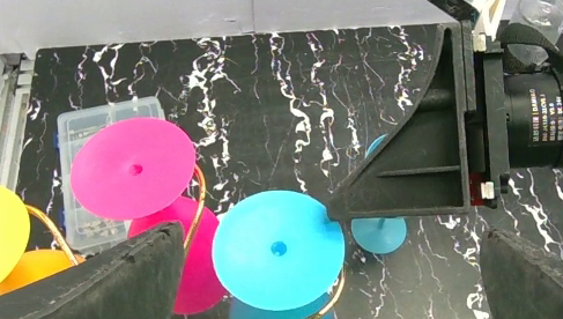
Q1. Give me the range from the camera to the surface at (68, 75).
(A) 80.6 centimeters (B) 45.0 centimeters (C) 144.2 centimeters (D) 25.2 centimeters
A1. (A)

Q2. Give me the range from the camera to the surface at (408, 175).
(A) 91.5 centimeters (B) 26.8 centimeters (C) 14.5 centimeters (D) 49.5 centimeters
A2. (B)

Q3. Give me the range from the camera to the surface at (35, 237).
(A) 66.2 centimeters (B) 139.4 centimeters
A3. (A)

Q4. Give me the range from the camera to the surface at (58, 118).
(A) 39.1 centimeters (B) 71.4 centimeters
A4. (B)

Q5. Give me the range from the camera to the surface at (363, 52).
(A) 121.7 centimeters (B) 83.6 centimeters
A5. (B)

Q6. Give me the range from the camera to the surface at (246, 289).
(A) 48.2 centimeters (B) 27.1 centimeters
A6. (B)

